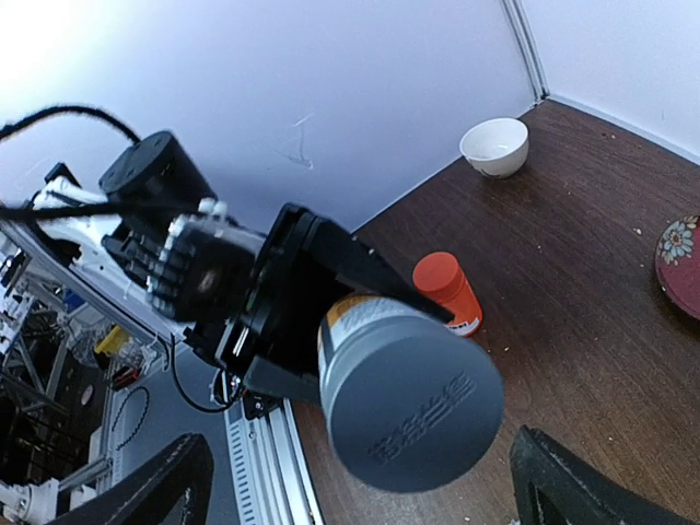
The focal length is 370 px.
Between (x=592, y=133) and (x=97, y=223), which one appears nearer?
(x=97, y=223)

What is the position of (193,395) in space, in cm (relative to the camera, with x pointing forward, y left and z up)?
(61.7, 30.3, -25.3)

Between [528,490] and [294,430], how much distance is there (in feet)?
1.454

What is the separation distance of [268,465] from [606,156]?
684mm

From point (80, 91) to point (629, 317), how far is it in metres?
0.836

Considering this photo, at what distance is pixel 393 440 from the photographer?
0.093m

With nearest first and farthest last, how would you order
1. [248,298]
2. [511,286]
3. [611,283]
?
1. [248,298]
2. [611,283]
3. [511,286]

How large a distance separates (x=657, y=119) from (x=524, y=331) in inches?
16.96

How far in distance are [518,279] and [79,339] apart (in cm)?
109.6

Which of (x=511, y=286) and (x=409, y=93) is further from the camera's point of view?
(x=409, y=93)

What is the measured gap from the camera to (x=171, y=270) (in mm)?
113

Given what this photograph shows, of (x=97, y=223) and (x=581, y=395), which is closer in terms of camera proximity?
(x=97, y=223)

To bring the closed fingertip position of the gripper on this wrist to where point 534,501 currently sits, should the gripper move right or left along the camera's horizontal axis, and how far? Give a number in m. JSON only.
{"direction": "right", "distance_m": 0.047}

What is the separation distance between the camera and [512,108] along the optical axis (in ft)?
2.318

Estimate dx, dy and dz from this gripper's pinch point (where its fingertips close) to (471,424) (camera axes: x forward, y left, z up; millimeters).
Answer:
(4, -32, 7)

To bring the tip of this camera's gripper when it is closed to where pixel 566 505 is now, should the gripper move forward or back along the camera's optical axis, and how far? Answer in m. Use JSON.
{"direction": "back", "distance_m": 0.028}

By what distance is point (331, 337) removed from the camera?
0.135 m

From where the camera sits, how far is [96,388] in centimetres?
251.1

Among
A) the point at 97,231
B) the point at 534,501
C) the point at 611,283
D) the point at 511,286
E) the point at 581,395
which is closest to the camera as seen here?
the point at 534,501

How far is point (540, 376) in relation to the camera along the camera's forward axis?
354mm

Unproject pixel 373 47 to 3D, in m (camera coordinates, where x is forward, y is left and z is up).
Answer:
(0.566, -0.031, 0.364)

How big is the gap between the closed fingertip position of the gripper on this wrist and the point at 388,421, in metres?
0.014

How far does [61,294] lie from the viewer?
3.325 ft

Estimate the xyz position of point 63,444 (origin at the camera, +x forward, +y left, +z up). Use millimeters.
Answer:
(2123, 2391, -1515)

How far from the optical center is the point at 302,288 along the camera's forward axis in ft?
0.622

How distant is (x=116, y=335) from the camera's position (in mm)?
828

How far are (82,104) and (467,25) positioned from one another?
2.292ft
